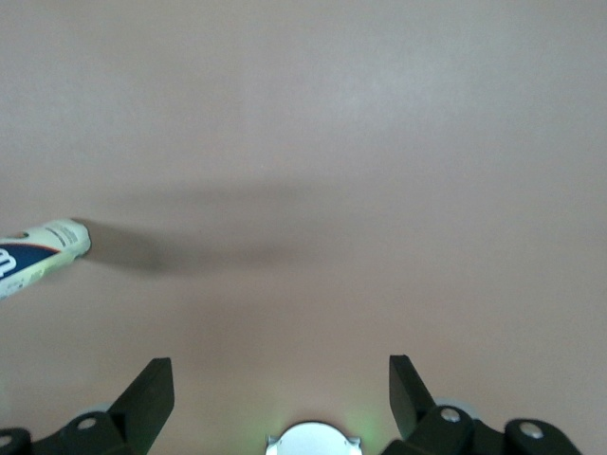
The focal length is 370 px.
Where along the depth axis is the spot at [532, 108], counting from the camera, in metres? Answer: 0.55
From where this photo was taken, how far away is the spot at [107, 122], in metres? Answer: 0.58
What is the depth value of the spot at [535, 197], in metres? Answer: 0.58
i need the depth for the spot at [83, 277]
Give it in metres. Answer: 0.65
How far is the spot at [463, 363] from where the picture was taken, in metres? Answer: 0.66
